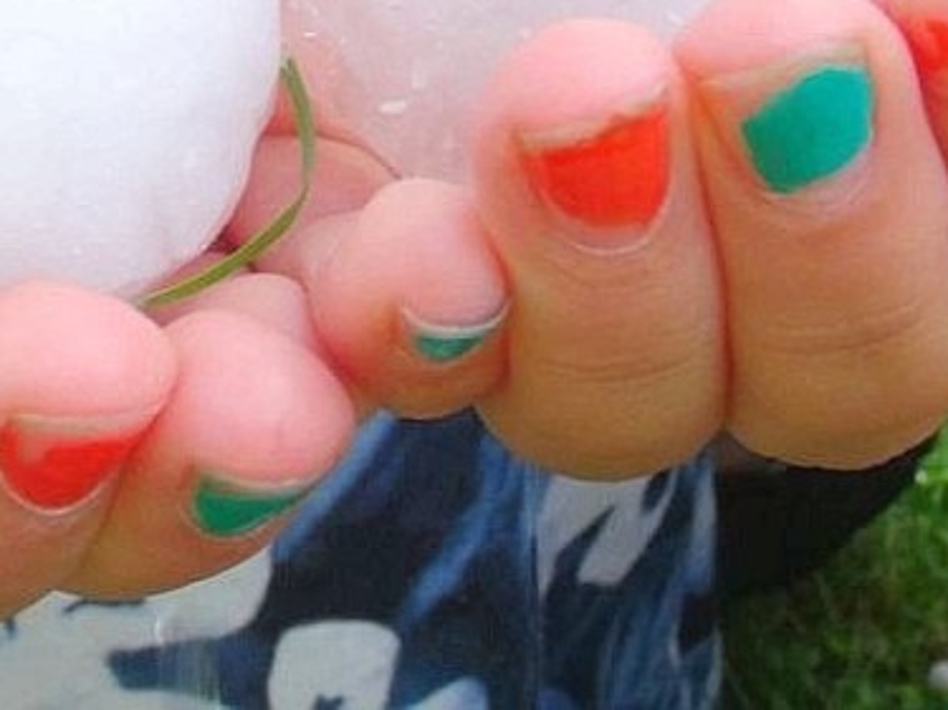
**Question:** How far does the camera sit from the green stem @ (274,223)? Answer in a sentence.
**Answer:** The camera sees the green stem @ (274,223) at a depth of 24.0 cm.

